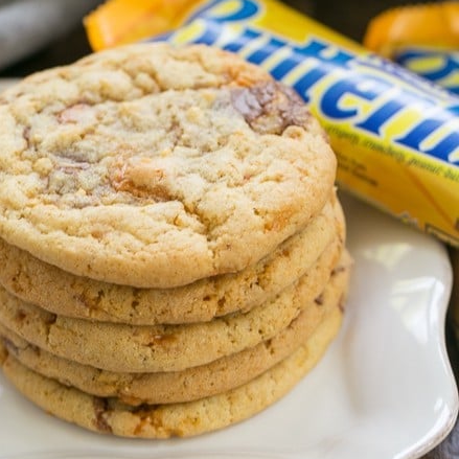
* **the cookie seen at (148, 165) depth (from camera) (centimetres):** 32.7
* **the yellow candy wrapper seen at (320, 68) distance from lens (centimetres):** 39.6
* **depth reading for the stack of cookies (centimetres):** 31.1
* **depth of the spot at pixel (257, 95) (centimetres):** 34.9
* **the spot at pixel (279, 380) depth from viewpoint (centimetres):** 33.8
